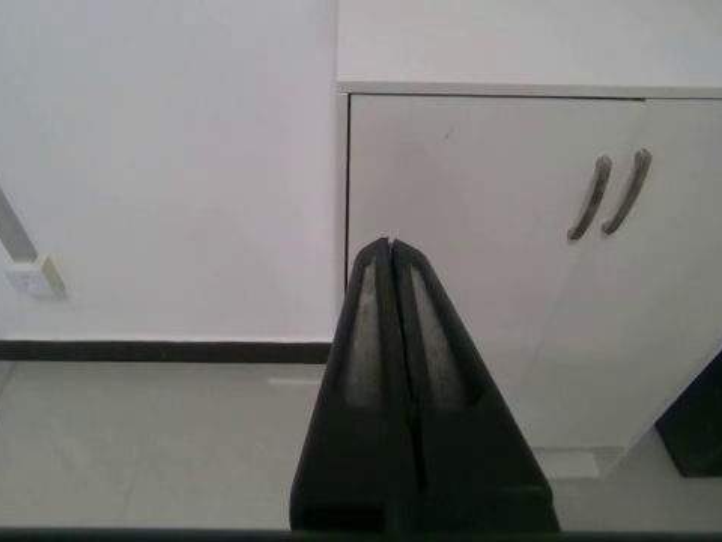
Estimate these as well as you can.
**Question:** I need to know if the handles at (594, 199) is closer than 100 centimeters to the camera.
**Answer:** yes

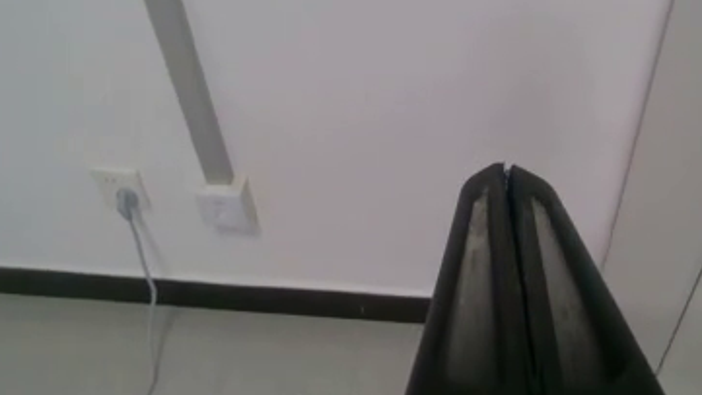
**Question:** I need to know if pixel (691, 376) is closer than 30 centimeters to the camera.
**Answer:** no

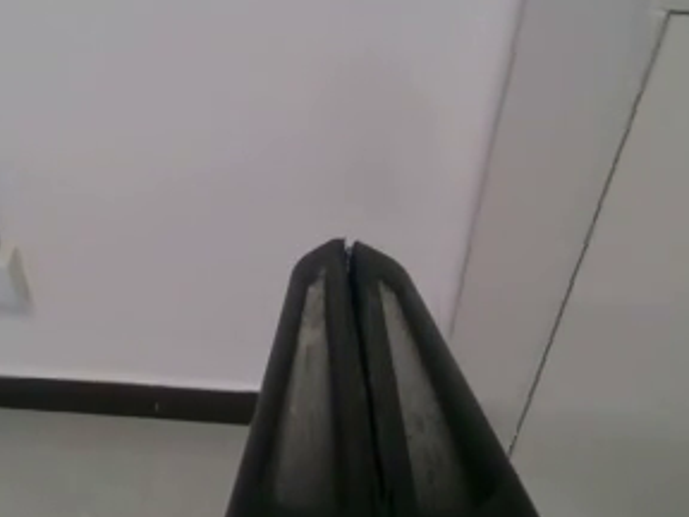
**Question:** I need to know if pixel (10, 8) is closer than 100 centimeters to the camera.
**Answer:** yes

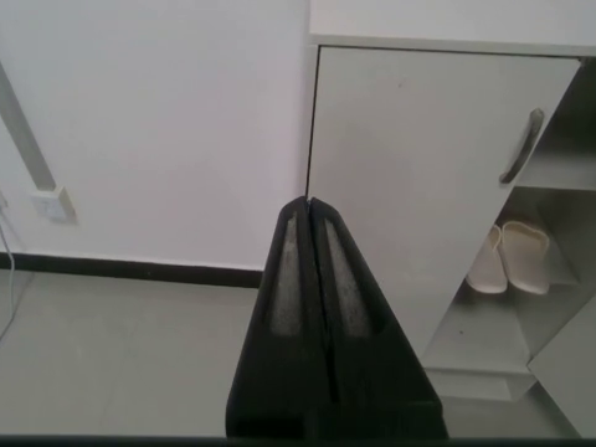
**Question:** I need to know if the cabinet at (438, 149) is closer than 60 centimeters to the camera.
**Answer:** yes

